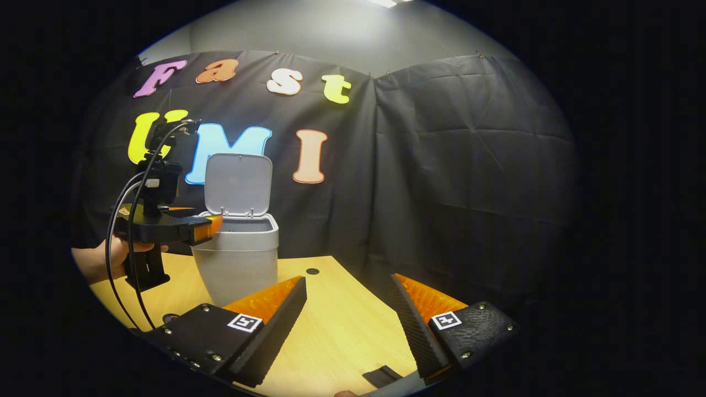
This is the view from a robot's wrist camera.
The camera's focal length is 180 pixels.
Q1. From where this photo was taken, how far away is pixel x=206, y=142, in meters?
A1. 0.518 m

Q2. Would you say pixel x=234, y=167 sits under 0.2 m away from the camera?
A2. no

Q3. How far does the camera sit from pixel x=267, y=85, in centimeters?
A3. 62.7 cm

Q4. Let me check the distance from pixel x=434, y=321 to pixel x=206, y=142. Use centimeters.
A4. 87.4 cm

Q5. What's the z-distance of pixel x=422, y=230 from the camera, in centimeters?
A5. 80.6 cm

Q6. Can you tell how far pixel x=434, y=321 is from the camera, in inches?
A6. 2.5 in

